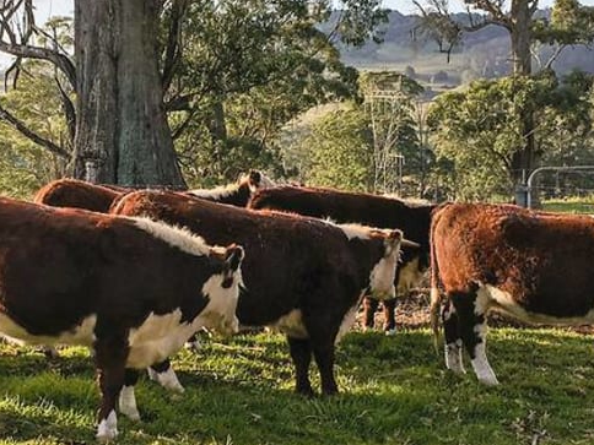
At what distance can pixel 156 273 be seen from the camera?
612 cm

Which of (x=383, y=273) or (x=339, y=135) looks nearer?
(x=383, y=273)

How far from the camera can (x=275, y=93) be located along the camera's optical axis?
3198 centimetres

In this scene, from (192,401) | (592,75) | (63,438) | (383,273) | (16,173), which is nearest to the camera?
(63,438)

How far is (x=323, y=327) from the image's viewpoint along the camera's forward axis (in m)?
7.62

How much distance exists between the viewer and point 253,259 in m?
7.47

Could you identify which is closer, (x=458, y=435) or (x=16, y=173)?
(x=458, y=435)

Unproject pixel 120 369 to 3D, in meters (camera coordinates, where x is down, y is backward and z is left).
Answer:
(1.09, -5.97, 1.30)

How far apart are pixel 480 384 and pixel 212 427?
312 centimetres

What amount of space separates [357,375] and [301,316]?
3.77 feet

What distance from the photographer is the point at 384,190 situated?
4585 cm

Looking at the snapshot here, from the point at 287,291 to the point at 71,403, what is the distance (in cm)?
215

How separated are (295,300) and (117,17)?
1157 centimetres

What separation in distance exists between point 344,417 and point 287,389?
985mm

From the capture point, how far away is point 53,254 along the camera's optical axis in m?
5.97

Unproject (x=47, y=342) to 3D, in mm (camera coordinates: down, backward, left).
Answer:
(918, -6193, 1903)

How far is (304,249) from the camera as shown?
7693 mm

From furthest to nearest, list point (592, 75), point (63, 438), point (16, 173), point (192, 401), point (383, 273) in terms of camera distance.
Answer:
point (16, 173), point (592, 75), point (383, 273), point (192, 401), point (63, 438)

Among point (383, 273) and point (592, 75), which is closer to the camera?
point (383, 273)

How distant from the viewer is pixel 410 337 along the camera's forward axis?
10109 mm

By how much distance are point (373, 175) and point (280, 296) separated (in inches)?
1649

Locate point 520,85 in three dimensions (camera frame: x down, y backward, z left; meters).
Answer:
(-5.68, -32.65, -9.25)

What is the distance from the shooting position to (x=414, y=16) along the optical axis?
36.2 m
